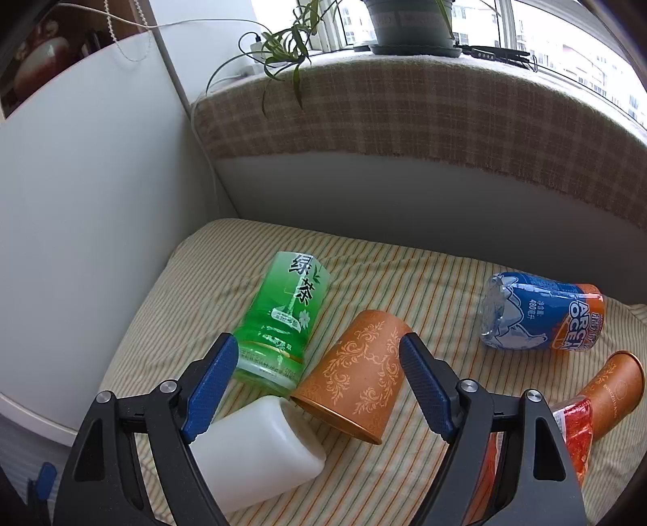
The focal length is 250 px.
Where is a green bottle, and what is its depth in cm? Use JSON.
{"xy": [275, 329], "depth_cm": 17.7}
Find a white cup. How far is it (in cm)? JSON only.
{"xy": [261, 452], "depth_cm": 11.3}
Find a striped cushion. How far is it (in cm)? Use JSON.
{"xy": [151, 351], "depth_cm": 24.9}
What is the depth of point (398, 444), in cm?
15.0
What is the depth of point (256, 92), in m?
0.283
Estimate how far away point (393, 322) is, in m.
0.167
